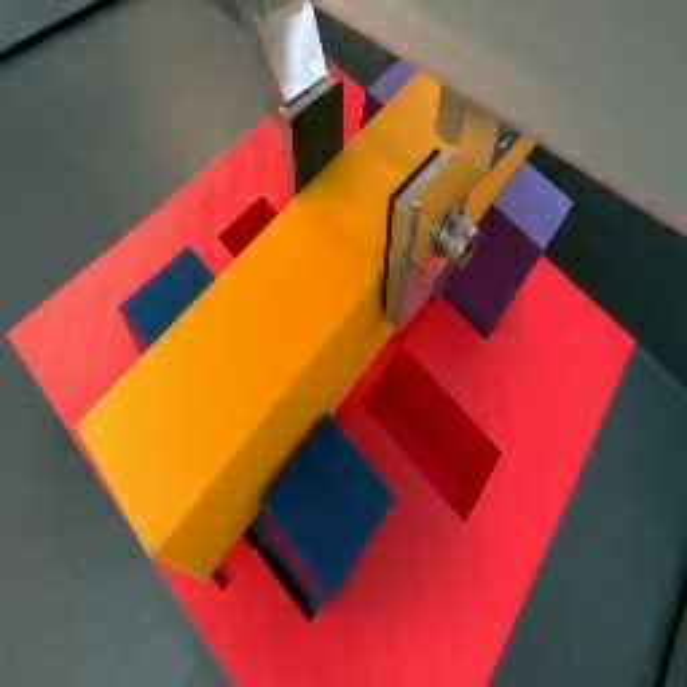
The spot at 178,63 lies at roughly 351 mm from the camera.
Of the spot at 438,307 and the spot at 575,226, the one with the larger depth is the spot at 575,226.
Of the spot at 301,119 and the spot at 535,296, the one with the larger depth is the spot at 535,296.
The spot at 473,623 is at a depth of 168 mm.
